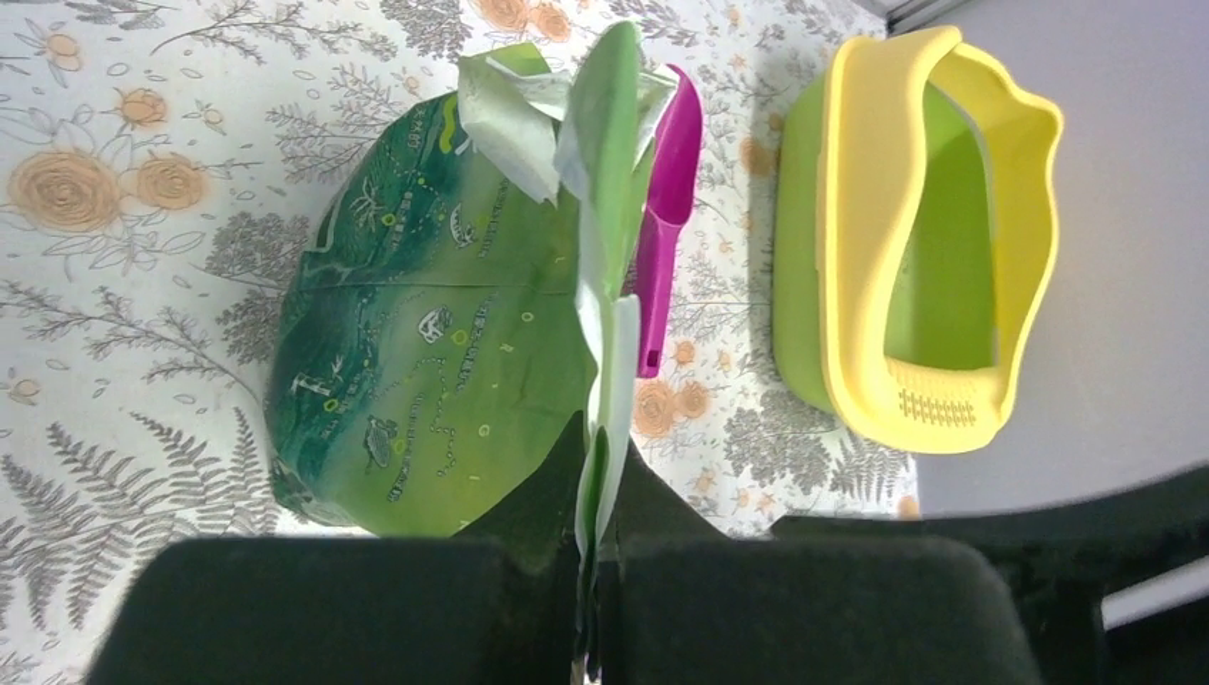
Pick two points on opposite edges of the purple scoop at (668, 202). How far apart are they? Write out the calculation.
True span: about 22.6 cm
Endpoints: (642, 377), (688, 77)
Span in the image = sqrt((688 - 642)^2 + (377 - 77)^2) = 304 px
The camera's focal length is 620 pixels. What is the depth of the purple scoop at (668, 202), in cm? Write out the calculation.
Distance from the camera = focal length * true span / span in the image = 620 * 22.6 / 304 = 46.1 cm
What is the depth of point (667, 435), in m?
0.479
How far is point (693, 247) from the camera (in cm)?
51.7
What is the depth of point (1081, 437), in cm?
61.2
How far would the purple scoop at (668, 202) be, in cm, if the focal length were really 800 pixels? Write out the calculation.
Distance from the camera = focal length * true span / span in the image = 800 * 22.6 / 304 = 59.5 cm
